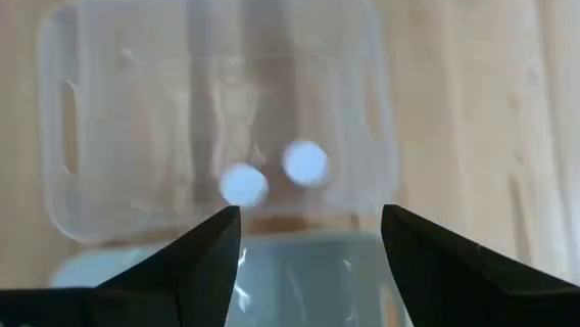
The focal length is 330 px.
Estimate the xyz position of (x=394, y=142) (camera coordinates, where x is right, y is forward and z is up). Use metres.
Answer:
(0.085, 0.269, 0.017)

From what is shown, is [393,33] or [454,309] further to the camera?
[393,33]

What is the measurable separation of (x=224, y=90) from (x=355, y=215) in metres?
0.14

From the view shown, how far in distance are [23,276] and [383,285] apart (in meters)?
0.27

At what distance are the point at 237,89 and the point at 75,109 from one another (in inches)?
4.95

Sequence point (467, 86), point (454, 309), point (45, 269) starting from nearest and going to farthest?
point (454, 309) < point (45, 269) < point (467, 86)

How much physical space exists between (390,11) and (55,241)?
321mm

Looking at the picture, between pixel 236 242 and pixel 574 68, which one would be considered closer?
pixel 236 242

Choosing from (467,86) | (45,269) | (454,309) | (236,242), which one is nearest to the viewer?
(454,309)

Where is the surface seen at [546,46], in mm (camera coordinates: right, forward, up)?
(222, 285, 101)

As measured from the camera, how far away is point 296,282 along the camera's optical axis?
256mm

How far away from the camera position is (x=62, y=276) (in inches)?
9.51

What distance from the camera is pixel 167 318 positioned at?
54 millimetres

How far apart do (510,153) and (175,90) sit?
0.919 ft

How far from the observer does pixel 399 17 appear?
275 millimetres

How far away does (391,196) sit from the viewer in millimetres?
267

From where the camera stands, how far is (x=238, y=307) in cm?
25.1

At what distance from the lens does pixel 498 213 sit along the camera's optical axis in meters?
0.28

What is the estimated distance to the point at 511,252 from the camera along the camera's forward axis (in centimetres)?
27.4

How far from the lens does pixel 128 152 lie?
0.820 ft

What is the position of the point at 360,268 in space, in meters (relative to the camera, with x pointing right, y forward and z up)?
(0.056, 0.261, -0.082)

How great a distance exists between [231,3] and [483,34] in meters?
0.21

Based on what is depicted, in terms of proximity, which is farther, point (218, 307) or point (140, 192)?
point (140, 192)
